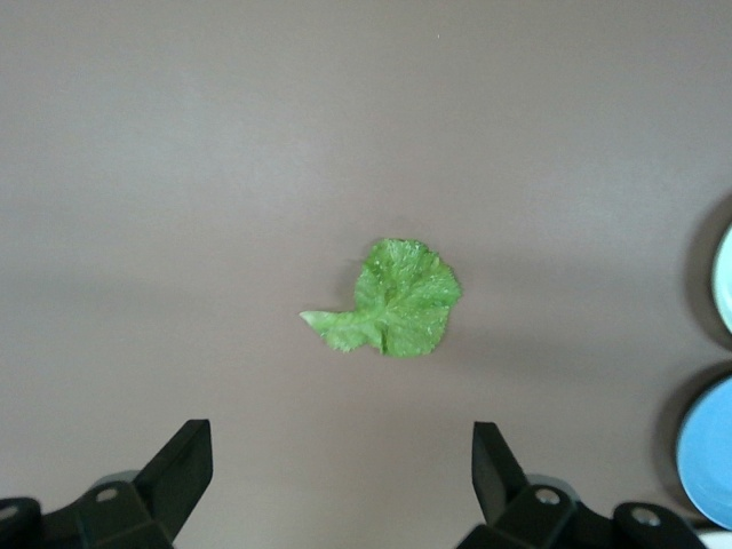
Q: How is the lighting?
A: Dim and soft, with faint shadows
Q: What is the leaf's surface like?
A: Crinkled and veined, with ruffled edges
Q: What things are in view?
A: A green leaf on a plain greyish surface, two black gripper fingers, and parts of rounded blue and pale green objects at the right edge.
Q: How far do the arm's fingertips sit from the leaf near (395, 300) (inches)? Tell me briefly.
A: 12.6 in, roughly.
